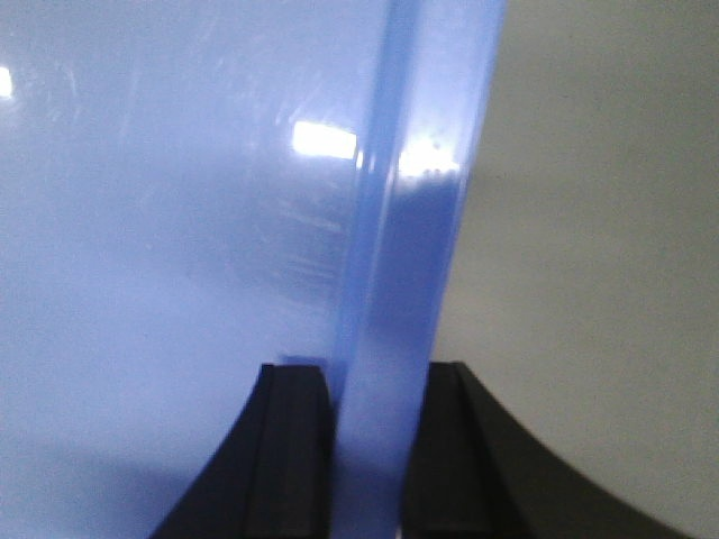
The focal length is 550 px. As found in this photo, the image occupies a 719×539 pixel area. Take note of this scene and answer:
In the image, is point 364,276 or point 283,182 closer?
point 364,276

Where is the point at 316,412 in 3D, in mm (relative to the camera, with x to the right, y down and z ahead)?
(-7, 27, 93)

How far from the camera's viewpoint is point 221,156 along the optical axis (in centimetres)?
14.5

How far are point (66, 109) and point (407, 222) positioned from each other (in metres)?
0.101

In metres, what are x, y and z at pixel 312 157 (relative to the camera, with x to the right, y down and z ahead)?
(-0.012, -0.024, 0.143)

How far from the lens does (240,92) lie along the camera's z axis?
0.142 metres

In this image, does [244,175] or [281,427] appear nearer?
[281,427]

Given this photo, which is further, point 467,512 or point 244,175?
point 244,175

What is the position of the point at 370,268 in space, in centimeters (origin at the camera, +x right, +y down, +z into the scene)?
(0.2, 0.3, 9.8)

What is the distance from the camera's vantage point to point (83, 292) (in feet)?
0.492

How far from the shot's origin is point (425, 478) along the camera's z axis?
0.080m

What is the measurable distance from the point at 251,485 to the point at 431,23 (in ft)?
0.243

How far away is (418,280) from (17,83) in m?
0.118

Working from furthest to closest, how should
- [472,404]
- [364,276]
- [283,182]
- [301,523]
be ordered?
[283,182]
[364,276]
[472,404]
[301,523]

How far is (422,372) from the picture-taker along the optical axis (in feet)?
0.308

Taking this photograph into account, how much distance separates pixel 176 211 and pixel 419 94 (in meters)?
0.083

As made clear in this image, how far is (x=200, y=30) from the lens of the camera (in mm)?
139

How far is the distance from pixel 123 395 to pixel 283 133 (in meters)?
0.084

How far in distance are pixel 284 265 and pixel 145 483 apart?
0.074m

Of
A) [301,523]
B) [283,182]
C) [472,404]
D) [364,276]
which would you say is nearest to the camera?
[301,523]

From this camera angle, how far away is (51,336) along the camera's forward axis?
15.2 cm

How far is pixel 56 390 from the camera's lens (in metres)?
0.153

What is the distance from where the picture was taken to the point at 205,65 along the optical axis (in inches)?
5.53
